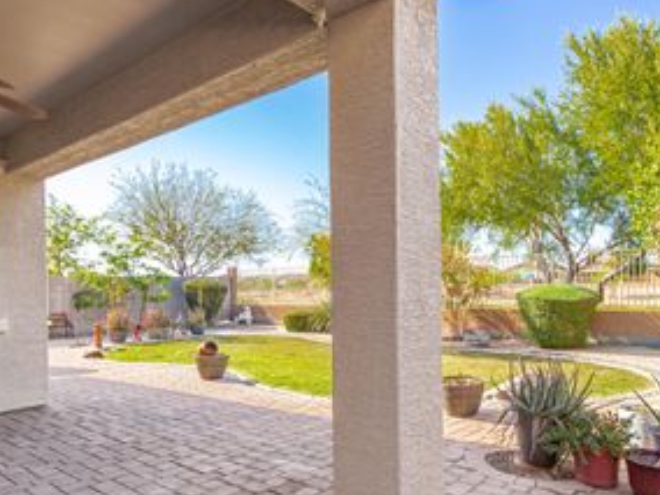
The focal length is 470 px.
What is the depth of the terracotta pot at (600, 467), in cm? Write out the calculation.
Opposite edges: (575, 470), (619, 470)
Physical size ≈ 31.7 cm
Apparent size = 619 − 575 = 44 px
Depth = focal length × physical size ÷ apparent size = 470 × 31.7 ÷ 44 = 338.6 cm
